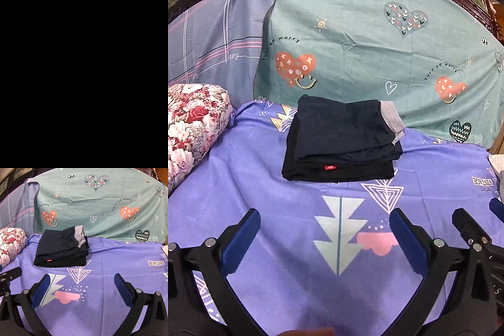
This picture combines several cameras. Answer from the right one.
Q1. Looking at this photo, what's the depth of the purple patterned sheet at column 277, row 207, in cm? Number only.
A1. 29.1

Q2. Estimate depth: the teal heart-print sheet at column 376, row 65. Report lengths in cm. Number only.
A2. 43.8

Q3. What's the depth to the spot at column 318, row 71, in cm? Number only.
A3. 45.9

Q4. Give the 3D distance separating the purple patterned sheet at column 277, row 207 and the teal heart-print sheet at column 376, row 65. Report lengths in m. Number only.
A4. 0.513

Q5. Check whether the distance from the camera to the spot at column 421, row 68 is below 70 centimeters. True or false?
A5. true

